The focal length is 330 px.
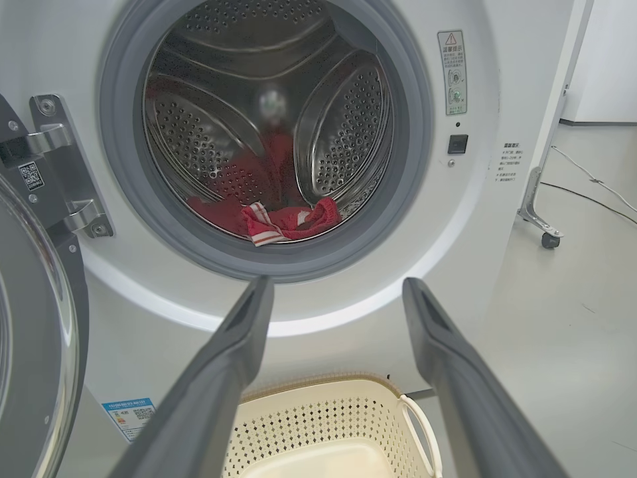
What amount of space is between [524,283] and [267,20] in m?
0.86

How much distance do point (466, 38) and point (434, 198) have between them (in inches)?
6.35

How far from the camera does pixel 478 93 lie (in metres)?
0.33

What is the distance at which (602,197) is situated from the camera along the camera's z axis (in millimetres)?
1342

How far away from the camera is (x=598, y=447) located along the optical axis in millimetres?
458

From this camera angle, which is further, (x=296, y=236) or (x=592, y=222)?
(x=592, y=222)

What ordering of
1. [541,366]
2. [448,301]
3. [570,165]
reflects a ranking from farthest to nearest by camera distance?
1. [570,165]
2. [541,366]
3. [448,301]

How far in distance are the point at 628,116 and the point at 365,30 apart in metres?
3.69

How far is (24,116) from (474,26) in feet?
1.32

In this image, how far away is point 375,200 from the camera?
0.40m

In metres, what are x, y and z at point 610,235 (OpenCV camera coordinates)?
(1.045, -0.016, 1.061)

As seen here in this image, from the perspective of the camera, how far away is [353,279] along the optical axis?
415 mm

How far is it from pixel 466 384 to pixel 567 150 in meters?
2.61

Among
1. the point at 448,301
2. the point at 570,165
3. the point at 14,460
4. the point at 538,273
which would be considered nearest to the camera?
the point at 14,460

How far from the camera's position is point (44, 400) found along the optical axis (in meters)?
0.23

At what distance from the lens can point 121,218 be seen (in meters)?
0.34

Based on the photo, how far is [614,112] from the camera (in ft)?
8.53

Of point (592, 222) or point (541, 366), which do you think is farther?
point (592, 222)

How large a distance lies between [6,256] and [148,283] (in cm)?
18.2

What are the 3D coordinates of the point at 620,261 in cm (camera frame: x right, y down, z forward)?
(94.1, 6.9, 91.6)

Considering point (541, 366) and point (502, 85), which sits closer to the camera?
point (502, 85)

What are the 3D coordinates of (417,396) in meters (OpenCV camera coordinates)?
(0.174, 0.276, 0.543)

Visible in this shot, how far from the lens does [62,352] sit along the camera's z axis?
8.39 inches
